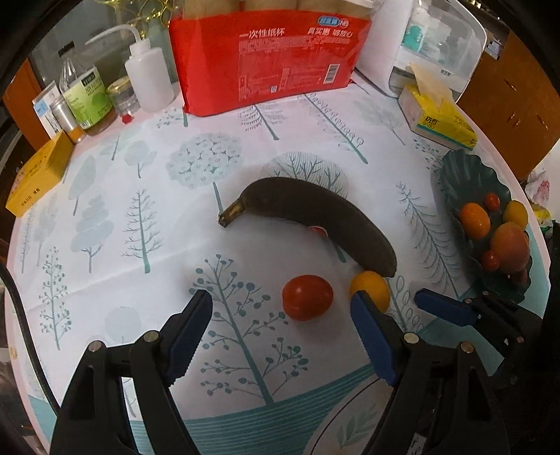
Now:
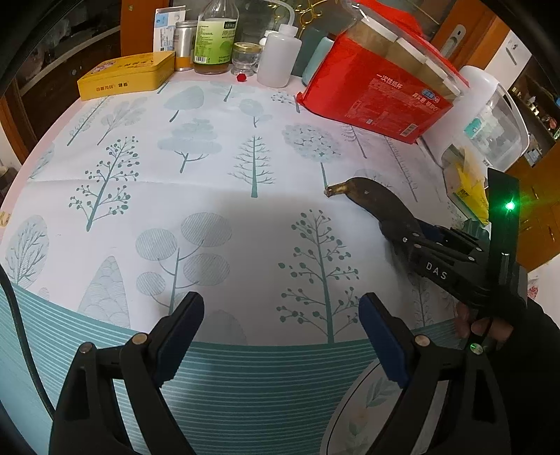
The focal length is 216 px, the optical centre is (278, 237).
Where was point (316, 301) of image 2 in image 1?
[239, 367]
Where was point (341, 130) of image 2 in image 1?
[240, 119]
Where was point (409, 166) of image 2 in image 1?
[347, 117]
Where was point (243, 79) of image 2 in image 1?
[129, 119]
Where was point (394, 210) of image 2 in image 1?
[315, 209]
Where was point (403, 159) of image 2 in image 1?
[336, 112]
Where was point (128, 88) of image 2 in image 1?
[41, 191]
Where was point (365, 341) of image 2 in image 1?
[316, 391]
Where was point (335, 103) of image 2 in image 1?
[219, 92]
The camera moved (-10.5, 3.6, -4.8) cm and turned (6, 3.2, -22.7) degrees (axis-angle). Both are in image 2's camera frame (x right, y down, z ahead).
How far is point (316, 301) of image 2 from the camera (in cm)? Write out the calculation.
Match in image 1: (239, 367)
Lens distortion: too large to triangulate
Depth by eye ≈ 17.2 cm
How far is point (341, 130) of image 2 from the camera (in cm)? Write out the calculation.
Match in image 1: (240, 119)
Lens distortion: too large to triangulate
Depth by eye ≈ 30.4 cm
